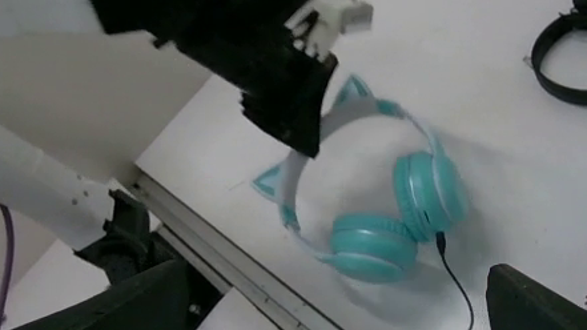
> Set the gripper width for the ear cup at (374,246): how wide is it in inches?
3.1
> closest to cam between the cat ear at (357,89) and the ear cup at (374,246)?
ear cup
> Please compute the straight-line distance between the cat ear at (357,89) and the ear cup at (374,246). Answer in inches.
7.7
